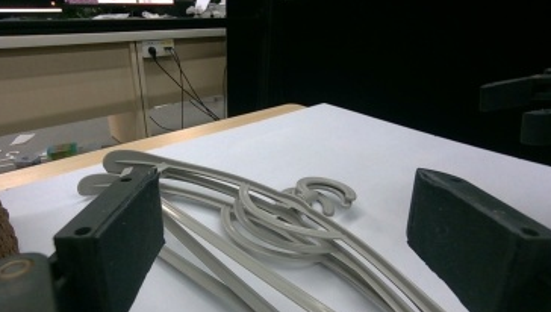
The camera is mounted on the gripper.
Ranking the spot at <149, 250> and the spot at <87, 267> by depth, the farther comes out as the spot at <149, 250>.
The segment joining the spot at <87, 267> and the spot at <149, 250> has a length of 1.0 in.
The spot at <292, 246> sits 11.6 in from the camera.
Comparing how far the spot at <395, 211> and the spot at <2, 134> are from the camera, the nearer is the spot at <395, 211>.
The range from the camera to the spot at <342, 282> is 10.9 in.
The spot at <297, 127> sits 23.7 in from the camera.
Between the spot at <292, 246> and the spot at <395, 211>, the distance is 5.8 in.
